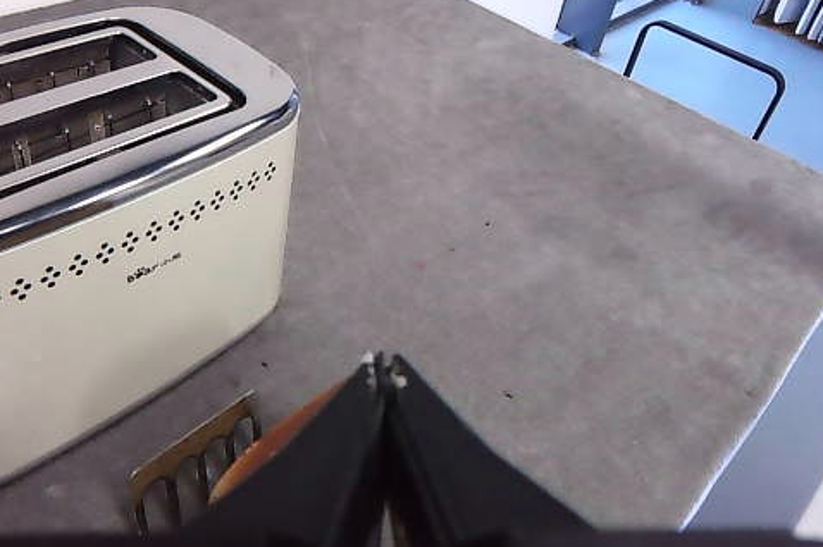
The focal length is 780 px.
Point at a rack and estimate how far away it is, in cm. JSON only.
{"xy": [191, 458], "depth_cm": 42.1}
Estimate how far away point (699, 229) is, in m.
0.715
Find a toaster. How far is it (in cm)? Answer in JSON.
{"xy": [64, 243], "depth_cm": 34.2}
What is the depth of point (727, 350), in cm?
59.6
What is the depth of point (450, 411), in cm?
10.6
